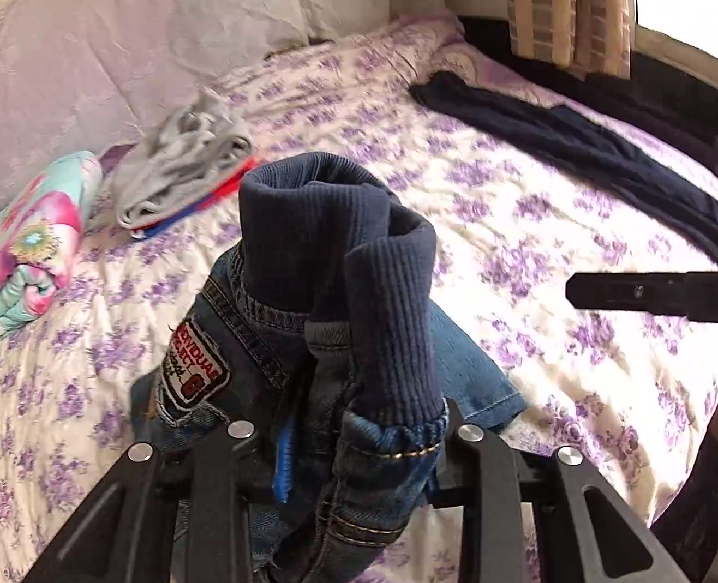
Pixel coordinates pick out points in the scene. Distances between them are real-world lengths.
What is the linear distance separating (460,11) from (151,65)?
0.826 metres

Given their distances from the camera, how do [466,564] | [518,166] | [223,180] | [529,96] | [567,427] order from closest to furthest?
[466,564] → [567,427] → [518,166] → [223,180] → [529,96]

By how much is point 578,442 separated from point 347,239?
0.195 meters

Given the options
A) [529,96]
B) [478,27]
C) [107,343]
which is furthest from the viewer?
[478,27]

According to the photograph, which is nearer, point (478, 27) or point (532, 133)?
point (532, 133)

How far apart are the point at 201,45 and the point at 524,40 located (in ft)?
2.314

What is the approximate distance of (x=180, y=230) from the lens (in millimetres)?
404

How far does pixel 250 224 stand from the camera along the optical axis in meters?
0.094

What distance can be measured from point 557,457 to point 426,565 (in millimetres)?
131

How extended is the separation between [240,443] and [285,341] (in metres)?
0.038

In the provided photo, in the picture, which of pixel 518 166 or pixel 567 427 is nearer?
pixel 567 427

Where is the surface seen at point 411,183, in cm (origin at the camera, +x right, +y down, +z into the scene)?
(6.3, -13.0, 38.6)

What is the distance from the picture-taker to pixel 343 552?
7.7 centimetres

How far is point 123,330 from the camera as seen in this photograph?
0.301 m

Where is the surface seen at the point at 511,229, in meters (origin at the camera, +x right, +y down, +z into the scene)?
(0.154, -0.062, 0.311)

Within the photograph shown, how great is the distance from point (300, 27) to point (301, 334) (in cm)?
80.0

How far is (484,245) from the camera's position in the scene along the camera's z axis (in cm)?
30.2

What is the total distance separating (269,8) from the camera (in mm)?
523

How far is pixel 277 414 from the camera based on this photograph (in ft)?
0.289

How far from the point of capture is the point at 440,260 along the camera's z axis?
0.977 feet

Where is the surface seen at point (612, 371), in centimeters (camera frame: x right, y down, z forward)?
(18.7, 5.9, 19.0)

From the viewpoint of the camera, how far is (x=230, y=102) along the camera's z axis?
0.581 metres

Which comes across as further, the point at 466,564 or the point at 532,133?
the point at 532,133
